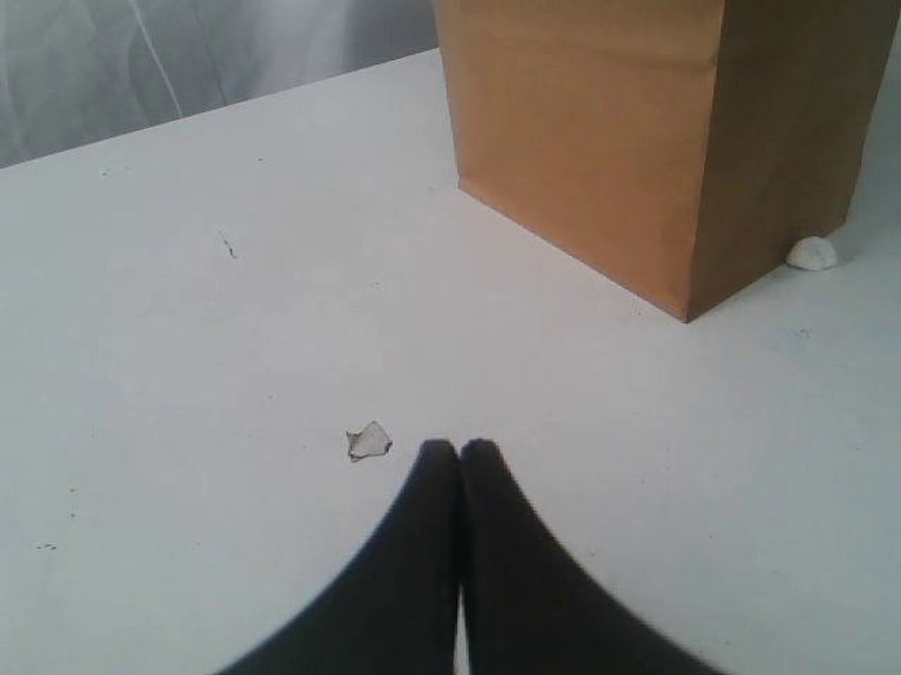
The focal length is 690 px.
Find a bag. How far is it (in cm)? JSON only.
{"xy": [673, 139], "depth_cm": 30.9}
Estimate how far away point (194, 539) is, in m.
0.292
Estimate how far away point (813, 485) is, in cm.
27.7
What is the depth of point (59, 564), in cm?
29.0
